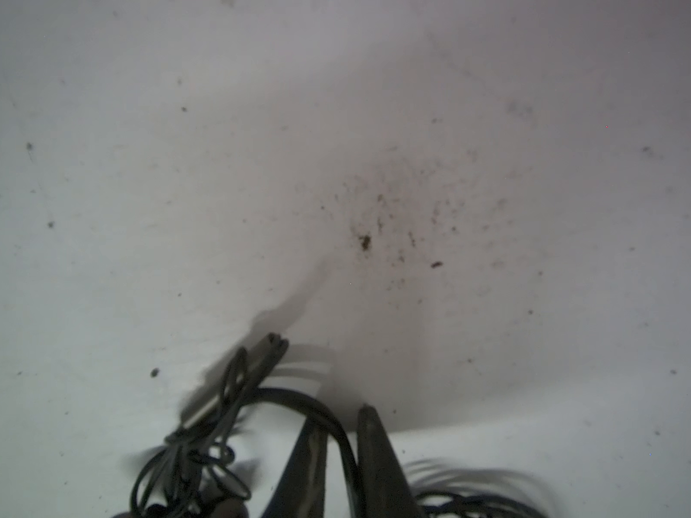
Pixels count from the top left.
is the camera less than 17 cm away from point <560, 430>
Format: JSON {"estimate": true}
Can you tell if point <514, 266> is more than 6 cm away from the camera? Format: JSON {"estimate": true}
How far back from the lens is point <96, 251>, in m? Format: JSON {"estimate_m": 0.079}
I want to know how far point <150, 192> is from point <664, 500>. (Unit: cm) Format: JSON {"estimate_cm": 19.5}
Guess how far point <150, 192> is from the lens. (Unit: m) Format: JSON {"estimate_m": 0.076}
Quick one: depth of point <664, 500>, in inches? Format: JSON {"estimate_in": 4.3}
